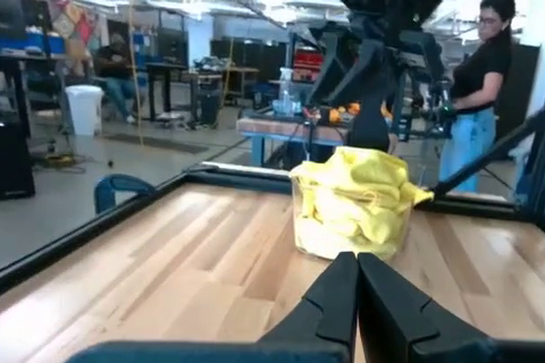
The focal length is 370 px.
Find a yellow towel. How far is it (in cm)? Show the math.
Pixel: (360, 194)
Edges: (300, 202), (418, 202)
Apparent span = 418 - 300 = 118 px
Actual span ≈ 16.3 cm
Distance = focal length · actual span / apparent span = 370 · 16.3 / 118 = 51.1 cm
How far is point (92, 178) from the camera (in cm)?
347.0
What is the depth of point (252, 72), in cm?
460.4
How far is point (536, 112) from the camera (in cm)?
68.6
